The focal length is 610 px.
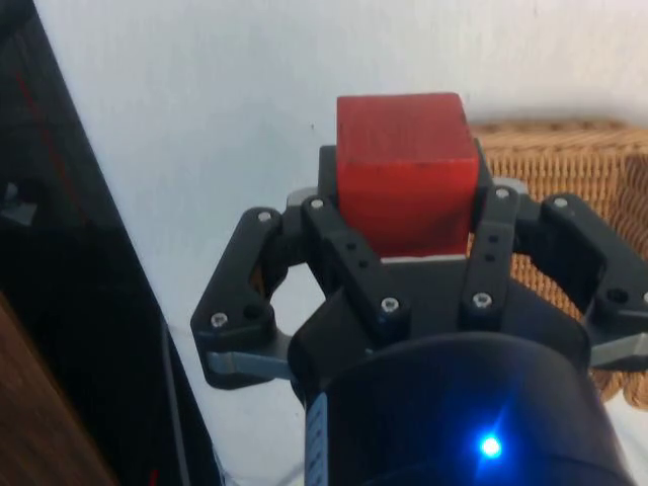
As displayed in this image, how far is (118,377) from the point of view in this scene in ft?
4.40

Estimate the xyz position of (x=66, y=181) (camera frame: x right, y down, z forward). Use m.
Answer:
(-0.634, -0.176, 1.516)

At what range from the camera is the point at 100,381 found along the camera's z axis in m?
1.35

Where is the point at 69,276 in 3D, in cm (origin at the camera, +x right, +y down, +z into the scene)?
(-65.1, 5.8, 157.4)

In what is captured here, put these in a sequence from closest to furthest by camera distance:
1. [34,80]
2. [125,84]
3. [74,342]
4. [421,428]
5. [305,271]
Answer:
[421,428] < [125,84] < [305,271] < [34,80] < [74,342]

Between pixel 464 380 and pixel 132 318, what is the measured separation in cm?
144.0

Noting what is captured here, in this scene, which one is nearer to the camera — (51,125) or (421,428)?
(421,428)

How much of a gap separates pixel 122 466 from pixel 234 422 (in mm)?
448

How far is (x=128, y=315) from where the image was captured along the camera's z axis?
1.47 meters

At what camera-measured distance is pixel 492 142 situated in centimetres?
38.9

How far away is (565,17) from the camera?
15.33 inches

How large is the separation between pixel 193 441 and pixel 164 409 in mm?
123

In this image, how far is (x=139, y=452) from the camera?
3.748 ft

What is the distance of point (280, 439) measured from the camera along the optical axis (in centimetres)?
79.2

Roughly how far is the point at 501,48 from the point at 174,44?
0.22m

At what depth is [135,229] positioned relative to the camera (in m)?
0.55

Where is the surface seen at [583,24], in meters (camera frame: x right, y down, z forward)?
(0.162, -0.145, 0.392)

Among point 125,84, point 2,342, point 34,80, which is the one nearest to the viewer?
point 125,84

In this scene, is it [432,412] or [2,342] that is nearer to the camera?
[432,412]

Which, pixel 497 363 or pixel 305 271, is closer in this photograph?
pixel 497 363

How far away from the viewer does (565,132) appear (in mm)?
393

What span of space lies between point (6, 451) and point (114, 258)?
70.0cm

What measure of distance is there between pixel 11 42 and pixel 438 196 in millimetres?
1324
